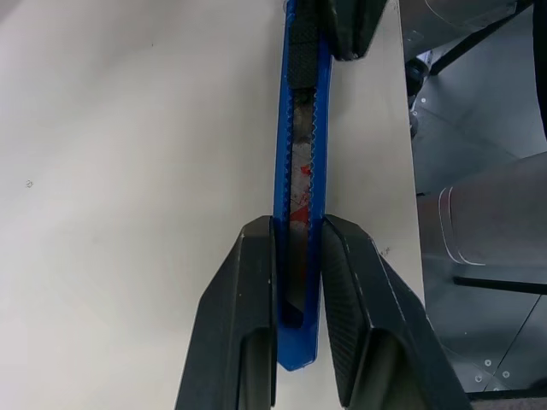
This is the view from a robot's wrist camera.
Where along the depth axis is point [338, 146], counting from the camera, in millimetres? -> Estimated at 113 mm.
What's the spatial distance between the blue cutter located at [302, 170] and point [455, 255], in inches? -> I'd say 12.6 in.
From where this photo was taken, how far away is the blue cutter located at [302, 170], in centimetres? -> Estimated at 9.9 cm.
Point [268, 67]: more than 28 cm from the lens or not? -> Nope.
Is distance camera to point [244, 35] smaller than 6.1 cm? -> Nope.
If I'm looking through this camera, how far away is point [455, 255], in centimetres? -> I'd estimate 35.2 cm.
